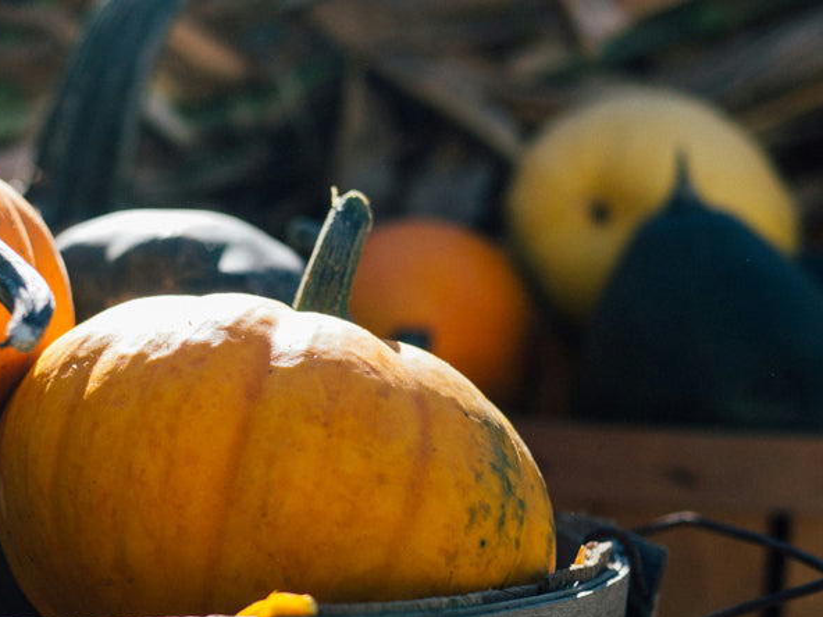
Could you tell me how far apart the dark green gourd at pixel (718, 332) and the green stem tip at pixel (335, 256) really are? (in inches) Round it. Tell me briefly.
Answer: Around 17 inches, point to point.
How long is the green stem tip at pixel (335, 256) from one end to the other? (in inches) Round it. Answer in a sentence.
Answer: My estimate is 2 inches.
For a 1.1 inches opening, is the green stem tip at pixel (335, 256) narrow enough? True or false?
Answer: true
